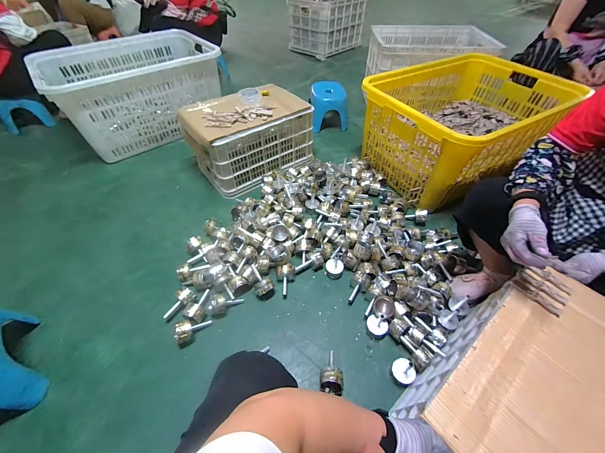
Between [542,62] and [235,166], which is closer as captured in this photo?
[235,166]

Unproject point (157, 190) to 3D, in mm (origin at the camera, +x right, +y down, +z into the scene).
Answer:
(-739, -184, 1319)

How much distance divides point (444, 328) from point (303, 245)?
0.540 m

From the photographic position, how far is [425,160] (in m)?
1.074

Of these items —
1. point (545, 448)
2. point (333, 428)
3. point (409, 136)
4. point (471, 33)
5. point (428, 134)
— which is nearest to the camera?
point (333, 428)

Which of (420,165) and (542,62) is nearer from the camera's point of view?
(420,165)

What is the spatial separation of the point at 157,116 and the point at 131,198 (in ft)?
1.672

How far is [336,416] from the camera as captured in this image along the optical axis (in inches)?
12.03

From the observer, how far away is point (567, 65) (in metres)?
1.569

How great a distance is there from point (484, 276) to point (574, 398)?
47.7 cm

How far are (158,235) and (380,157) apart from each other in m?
1.087

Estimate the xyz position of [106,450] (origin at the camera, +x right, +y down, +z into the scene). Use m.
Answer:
(-0.494, 0.566, 0.654)

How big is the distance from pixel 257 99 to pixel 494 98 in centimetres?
142.9

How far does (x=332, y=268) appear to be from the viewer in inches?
37.73

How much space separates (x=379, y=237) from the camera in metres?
1.038

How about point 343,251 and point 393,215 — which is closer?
point 343,251

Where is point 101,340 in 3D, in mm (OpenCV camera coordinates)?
(-638, 361, 822)

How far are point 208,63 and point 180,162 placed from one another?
0.588 metres

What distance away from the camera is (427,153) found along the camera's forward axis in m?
1.047

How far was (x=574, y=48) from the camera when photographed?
1.453 m

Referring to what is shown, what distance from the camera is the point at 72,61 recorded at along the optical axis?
1.511 metres

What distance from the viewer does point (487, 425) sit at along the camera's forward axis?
0.439m

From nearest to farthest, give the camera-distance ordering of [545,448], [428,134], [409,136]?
[545,448], [428,134], [409,136]
